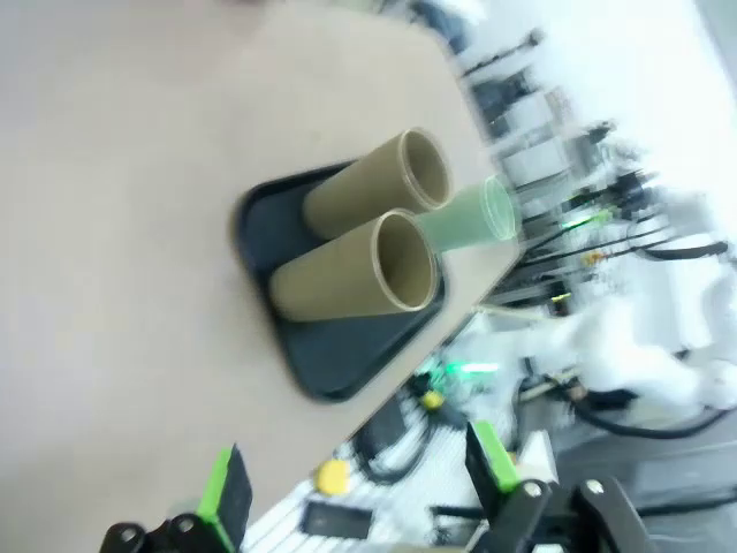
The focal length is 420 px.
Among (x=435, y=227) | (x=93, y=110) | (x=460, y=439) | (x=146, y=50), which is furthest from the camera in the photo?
(x=460, y=439)

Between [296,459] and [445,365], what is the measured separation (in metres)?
0.540

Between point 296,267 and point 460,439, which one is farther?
point 460,439

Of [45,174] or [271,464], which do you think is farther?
[271,464]

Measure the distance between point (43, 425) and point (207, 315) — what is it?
182mm

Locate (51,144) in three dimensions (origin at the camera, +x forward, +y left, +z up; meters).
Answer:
(0.273, 0.265, 0.120)

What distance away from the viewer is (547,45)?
221.0 cm

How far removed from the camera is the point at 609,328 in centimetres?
69.4

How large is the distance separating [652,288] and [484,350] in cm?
177.6

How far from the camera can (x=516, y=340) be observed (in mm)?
842

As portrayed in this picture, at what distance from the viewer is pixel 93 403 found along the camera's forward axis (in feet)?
0.905

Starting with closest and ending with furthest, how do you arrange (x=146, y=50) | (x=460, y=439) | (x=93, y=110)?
(x=93, y=110)
(x=146, y=50)
(x=460, y=439)

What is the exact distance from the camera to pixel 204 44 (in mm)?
402

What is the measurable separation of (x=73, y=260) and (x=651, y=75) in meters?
2.876

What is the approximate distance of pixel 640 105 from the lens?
6.585ft

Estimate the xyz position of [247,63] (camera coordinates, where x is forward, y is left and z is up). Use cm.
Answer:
(44.3, 13.8, 26.7)

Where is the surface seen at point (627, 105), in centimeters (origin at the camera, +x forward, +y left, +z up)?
(206.4, -165.6, 112.0)

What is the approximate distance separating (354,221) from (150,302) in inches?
8.93

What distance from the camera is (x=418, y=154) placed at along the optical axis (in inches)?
16.14

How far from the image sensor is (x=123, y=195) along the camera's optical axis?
323 millimetres

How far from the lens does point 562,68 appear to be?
2222 millimetres

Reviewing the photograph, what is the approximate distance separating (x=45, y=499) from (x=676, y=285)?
2.680 meters

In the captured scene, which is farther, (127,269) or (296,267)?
(296,267)
